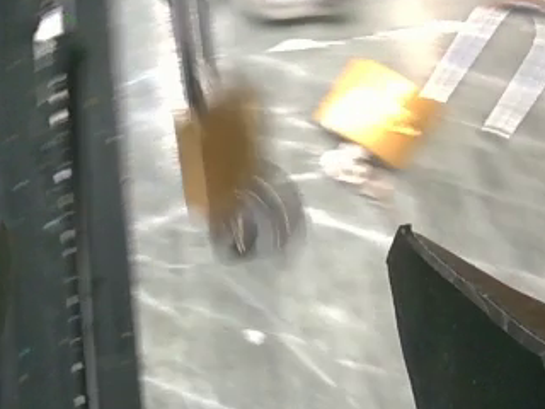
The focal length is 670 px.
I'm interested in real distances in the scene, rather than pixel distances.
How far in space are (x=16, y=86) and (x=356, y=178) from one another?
228mm

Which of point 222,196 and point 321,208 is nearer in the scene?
point 222,196

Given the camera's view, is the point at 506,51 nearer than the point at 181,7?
No

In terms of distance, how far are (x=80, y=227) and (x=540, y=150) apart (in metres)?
0.280

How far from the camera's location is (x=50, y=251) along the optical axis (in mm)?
422

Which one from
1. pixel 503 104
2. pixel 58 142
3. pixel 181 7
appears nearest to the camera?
pixel 181 7

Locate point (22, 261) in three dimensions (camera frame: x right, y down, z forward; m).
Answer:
(-0.161, 0.037, 0.423)

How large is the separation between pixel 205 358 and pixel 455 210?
17.2 centimetres

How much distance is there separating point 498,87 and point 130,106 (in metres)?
0.222

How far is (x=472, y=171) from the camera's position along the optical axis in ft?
1.295

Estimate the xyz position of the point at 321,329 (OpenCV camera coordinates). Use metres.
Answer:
(0.028, 0.073, 0.402)

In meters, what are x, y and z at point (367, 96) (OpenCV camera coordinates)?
(0.054, -0.063, 0.389)

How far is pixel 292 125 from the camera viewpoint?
0.407m

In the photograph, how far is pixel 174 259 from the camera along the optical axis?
0.414 metres

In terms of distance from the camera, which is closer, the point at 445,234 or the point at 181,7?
the point at 181,7

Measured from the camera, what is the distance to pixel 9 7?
42.9 centimetres

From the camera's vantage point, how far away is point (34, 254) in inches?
16.62

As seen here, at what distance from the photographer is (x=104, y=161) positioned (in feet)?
1.391

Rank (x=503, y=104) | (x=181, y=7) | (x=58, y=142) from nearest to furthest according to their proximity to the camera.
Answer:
(x=181, y=7)
(x=503, y=104)
(x=58, y=142)

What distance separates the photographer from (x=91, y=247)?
1.387 feet

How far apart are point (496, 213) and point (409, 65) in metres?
0.099

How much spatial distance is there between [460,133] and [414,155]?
2.9 cm

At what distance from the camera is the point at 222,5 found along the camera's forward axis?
0.414 m
